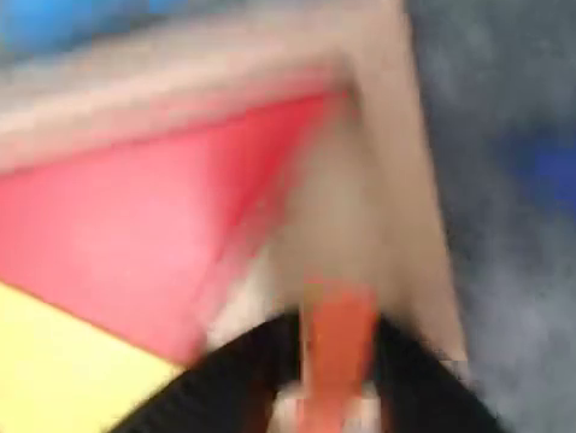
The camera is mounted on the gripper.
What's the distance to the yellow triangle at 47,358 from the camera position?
About 12.4 centimeters from the camera.
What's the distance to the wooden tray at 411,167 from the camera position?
About 9.3 centimeters from the camera.
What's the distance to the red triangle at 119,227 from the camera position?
About 10.6 centimeters from the camera.
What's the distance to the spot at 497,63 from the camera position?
About 9.2 centimeters from the camera.
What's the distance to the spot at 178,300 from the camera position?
About 11.2 centimeters from the camera.
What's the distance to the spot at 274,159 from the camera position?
About 10.0 centimeters from the camera.
